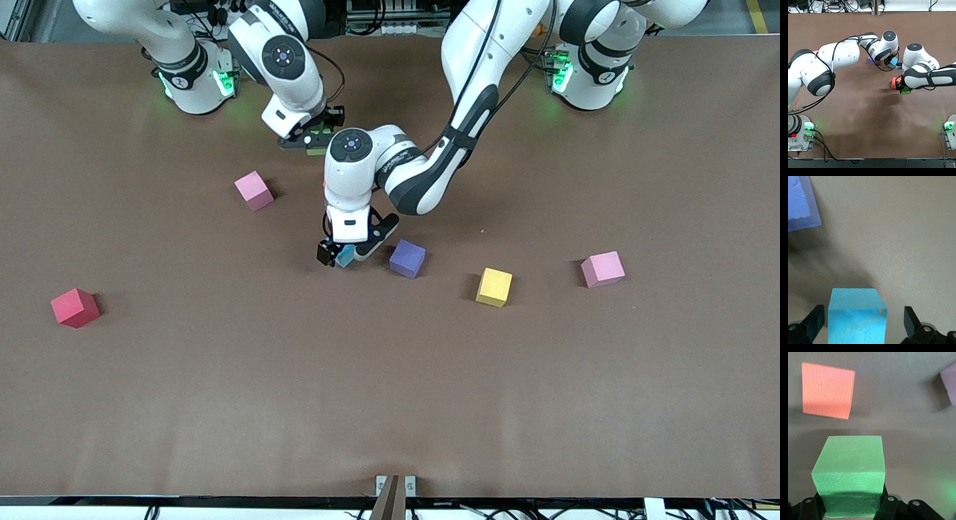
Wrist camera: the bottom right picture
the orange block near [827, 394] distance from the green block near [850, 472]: 0.10 meters
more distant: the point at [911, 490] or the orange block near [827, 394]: the point at [911, 490]
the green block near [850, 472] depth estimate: 0.11 meters
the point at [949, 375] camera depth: 0.20 meters
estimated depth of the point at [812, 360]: 0.20 meters
